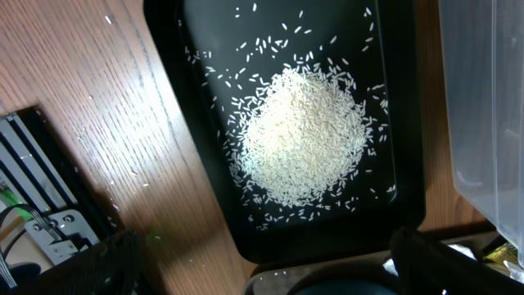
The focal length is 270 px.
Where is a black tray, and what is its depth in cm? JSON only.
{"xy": [345, 232], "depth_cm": 28.9}
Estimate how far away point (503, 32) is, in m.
0.167
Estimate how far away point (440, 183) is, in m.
0.283
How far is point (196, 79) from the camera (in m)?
0.243
